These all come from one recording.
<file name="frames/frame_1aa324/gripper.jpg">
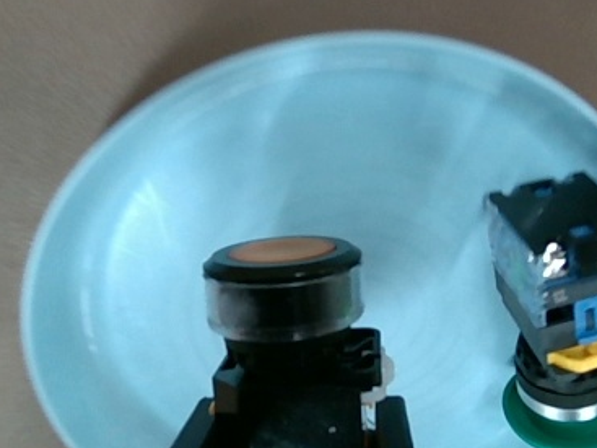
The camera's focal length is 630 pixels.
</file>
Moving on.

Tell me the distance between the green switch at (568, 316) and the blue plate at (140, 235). approx. 120 millimetres
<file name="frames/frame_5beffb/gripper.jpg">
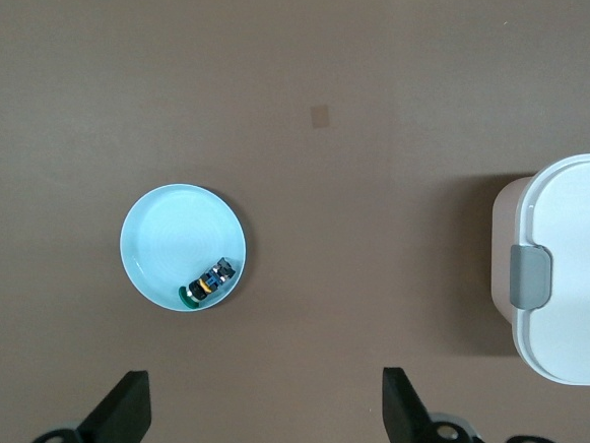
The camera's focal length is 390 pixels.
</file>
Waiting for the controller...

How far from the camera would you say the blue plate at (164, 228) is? approx. 579 millimetres
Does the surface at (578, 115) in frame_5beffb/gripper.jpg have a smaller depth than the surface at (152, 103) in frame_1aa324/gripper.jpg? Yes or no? no
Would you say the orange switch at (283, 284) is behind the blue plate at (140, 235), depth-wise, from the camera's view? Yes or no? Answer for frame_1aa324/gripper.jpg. no
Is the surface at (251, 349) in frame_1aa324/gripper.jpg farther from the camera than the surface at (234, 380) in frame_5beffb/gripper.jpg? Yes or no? no
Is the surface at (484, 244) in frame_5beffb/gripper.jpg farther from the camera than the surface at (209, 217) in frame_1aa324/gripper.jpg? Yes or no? yes
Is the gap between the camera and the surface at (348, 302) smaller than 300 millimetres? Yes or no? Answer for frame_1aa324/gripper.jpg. yes
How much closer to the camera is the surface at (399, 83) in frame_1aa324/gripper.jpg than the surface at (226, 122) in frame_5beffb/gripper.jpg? 392 millimetres
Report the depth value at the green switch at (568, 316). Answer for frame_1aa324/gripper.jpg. approx. 161 millimetres
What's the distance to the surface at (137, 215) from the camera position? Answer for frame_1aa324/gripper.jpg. approx. 181 millimetres
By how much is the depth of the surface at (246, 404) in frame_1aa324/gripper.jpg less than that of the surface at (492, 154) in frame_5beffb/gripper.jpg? 379 millimetres
